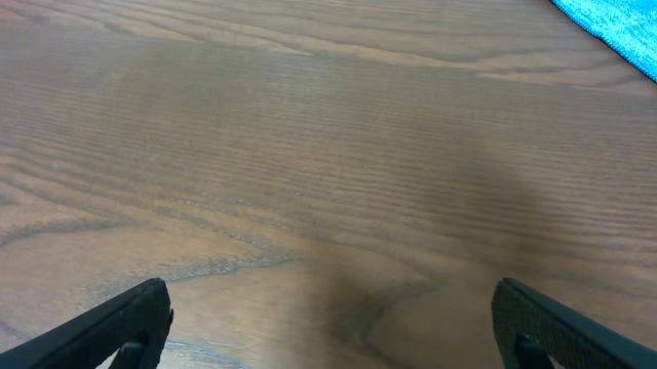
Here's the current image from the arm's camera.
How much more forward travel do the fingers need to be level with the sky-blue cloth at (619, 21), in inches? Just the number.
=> 10.4
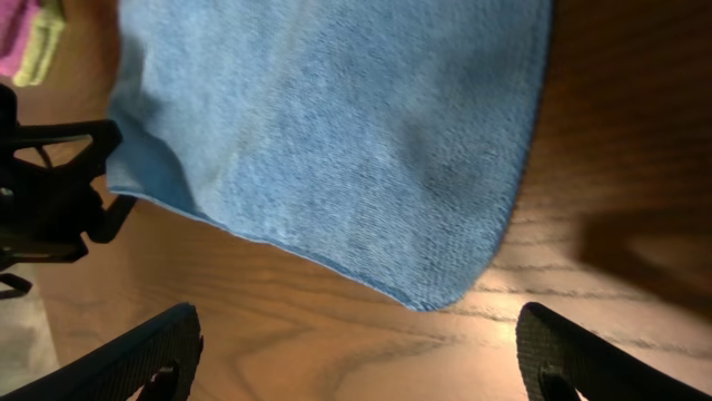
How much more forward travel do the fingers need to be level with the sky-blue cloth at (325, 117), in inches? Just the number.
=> 3.5
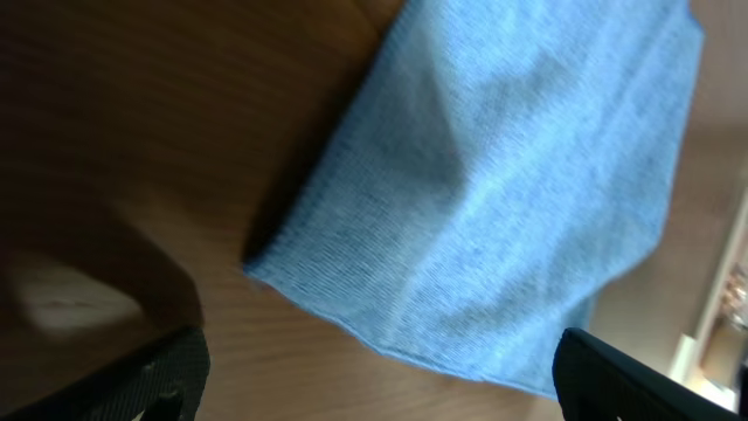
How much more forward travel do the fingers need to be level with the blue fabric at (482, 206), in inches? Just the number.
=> 3.4
